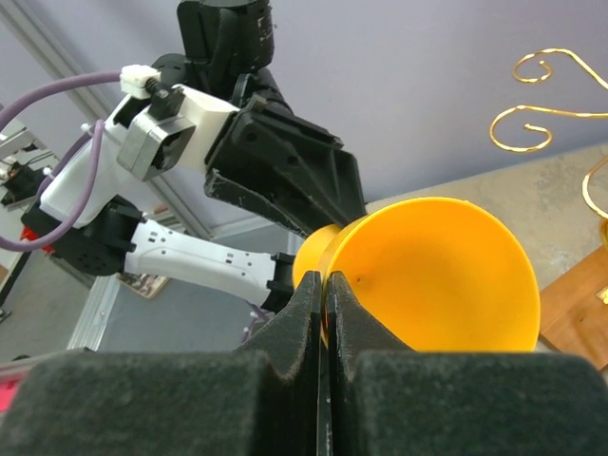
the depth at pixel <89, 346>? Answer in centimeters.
Approximately 85.8 cm.

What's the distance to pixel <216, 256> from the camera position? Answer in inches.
Close to 22.4 in.

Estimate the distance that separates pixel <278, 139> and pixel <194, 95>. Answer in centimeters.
Approximately 6.4 cm.

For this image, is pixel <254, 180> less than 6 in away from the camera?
no

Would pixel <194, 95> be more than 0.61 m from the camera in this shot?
no

